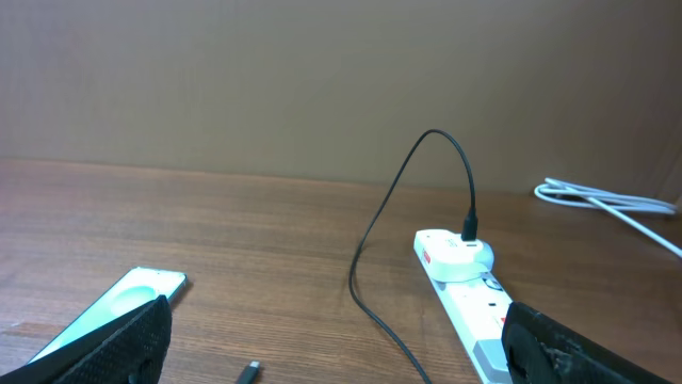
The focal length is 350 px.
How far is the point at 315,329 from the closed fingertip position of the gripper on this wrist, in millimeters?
256

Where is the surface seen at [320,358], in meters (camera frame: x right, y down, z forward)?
(-0.015, 0.146, 0.300)

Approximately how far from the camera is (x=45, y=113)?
64.3cm

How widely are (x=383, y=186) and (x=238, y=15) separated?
37.4 cm

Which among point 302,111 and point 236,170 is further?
point 236,170

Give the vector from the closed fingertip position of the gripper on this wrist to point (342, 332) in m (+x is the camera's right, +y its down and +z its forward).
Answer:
(0.005, 0.100, 0.234)

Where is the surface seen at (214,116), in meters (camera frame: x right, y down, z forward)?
(-0.221, -0.133, 0.621)

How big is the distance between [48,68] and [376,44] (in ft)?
1.899

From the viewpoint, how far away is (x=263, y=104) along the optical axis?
0.604 metres

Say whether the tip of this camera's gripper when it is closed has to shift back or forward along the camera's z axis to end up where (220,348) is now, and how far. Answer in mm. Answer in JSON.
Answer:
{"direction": "forward", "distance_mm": 211}

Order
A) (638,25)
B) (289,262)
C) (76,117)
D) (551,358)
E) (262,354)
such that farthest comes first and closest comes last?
(76,117)
(638,25)
(289,262)
(262,354)
(551,358)

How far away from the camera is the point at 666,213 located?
585 mm

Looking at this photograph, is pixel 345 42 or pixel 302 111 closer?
pixel 345 42

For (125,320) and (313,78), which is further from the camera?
(313,78)

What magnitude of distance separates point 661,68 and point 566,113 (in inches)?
5.48

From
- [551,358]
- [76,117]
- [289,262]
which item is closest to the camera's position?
[551,358]

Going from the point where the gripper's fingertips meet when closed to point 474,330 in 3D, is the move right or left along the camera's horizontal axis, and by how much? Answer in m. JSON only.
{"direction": "right", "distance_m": 0.123}

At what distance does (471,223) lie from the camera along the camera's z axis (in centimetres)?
36.9

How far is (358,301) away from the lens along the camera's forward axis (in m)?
0.366

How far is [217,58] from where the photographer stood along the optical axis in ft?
1.894

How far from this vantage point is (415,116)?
594 mm

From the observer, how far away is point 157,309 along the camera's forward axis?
0.289 ft

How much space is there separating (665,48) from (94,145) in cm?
98.5

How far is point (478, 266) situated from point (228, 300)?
0.861 ft

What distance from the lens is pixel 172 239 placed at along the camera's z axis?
17.81 inches

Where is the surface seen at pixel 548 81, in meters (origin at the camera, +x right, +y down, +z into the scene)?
(0.339, -0.176, 0.551)

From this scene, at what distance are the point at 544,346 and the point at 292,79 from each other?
56.5 centimetres
